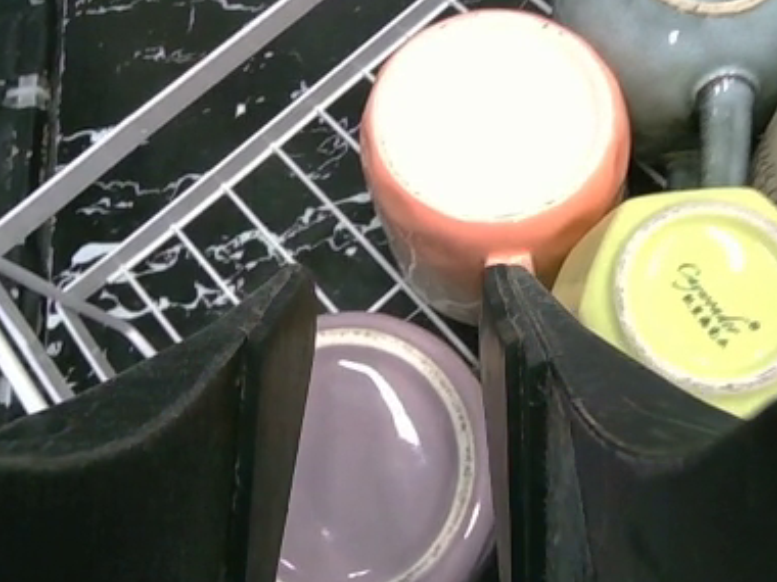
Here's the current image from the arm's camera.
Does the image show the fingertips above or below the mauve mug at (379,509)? above
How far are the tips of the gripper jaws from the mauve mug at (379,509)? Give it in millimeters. 82
